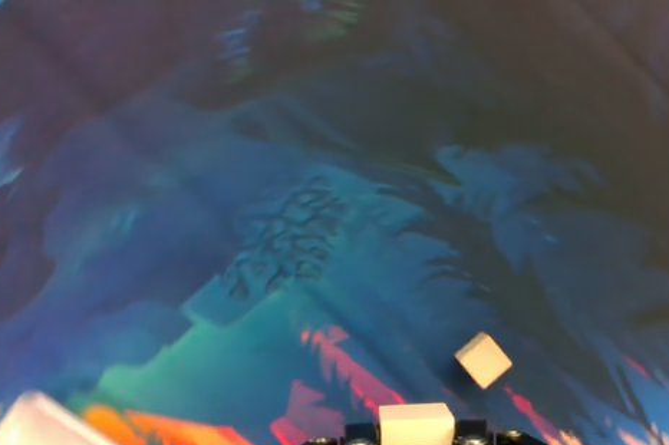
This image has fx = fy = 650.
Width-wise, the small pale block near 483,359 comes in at 2.1 cm.
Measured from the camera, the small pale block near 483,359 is 33.5 cm away.
